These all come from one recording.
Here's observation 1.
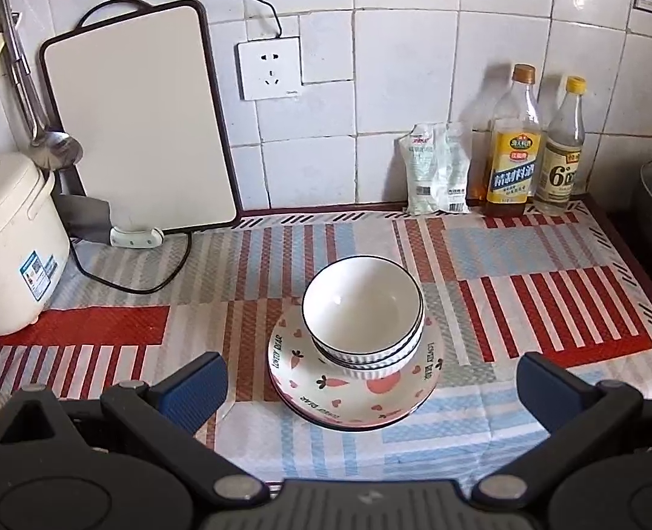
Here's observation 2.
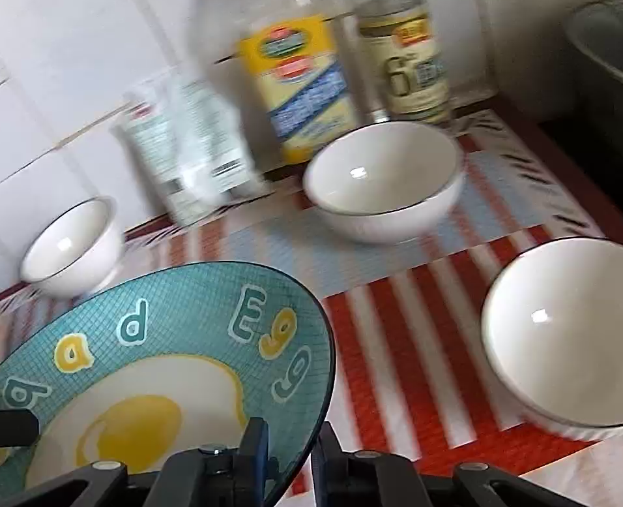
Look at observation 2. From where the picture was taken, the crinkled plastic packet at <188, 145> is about 447 millimetres away.
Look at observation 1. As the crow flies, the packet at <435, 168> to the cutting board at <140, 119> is 471 millimetres.
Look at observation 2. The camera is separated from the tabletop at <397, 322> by 329 millimetres.
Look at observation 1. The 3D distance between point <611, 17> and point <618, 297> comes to 452 millimetres.
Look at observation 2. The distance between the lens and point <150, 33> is 401 millimetres.
